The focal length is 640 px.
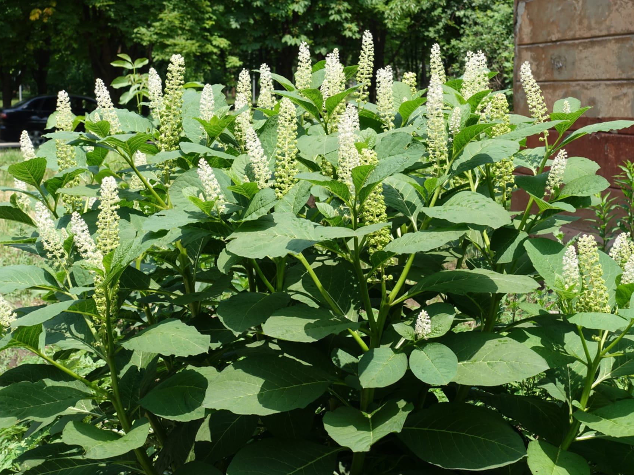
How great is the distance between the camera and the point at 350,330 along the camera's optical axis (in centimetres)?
173

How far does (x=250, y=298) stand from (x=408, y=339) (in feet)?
1.51

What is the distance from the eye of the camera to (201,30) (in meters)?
26.8

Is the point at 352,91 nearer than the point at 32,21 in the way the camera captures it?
Yes

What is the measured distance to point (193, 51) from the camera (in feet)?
79.6

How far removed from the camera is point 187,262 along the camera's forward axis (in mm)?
2141

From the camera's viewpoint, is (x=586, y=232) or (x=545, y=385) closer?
(x=545, y=385)

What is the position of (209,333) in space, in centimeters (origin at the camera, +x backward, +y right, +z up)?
(-206, -34, -31)

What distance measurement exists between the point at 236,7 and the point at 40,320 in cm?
3140

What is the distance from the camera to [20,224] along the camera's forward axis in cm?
860

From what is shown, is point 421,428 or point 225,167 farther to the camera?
point 225,167

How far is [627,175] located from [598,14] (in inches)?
77.8

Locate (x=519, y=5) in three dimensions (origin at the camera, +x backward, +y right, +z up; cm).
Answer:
(-638, 201, 232)

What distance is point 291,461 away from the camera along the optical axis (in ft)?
5.91

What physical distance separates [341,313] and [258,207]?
38 cm

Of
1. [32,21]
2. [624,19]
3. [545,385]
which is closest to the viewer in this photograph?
[545,385]

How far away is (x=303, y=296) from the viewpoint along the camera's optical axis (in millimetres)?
1928

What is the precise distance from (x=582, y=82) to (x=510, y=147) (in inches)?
184

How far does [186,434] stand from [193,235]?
2.24 ft

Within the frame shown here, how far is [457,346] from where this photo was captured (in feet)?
5.66

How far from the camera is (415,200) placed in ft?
5.92

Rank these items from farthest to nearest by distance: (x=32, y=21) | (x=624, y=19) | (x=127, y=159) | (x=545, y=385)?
(x=32, y=21) → (x=624, y=19) → (x=127, y=159) → (x=545, y=385)

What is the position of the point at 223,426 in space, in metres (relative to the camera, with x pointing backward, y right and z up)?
(-1.99, -0.29, -0.59)
